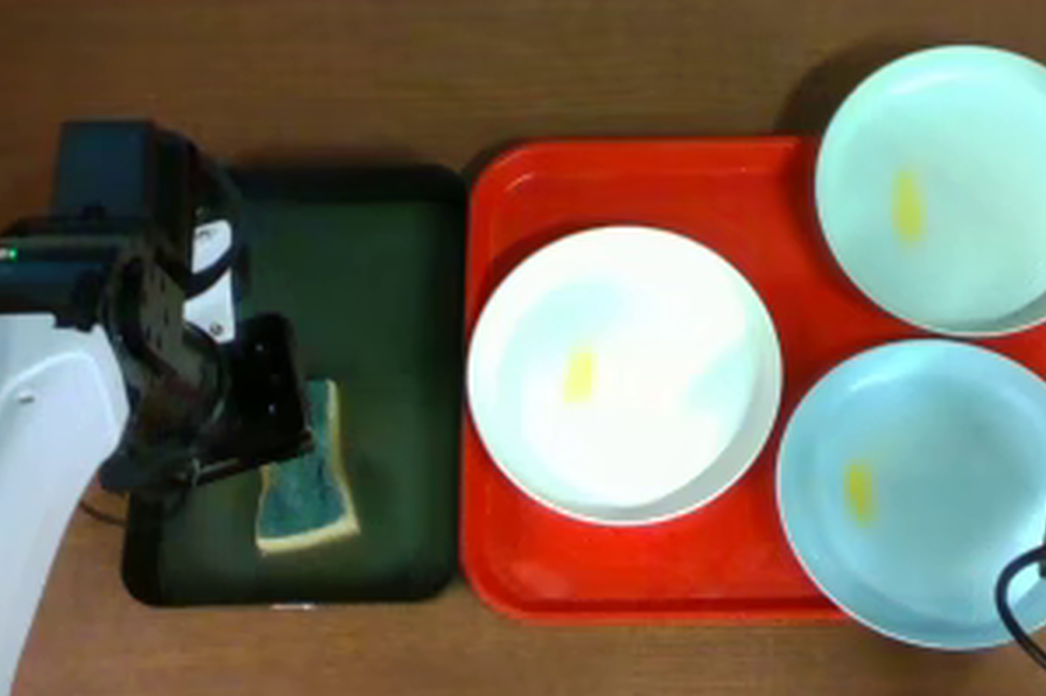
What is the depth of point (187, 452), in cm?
73.1
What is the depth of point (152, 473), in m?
0.750
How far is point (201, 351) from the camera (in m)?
0.705
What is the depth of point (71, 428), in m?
0.547
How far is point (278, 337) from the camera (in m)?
0.762
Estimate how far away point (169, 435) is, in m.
0.706
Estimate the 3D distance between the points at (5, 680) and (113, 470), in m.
0.273
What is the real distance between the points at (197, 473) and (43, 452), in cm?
22.9
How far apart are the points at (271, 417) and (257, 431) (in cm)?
0.9
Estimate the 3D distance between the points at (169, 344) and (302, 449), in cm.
15.2
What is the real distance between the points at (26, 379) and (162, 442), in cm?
17.2
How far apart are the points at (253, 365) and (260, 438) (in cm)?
3.6
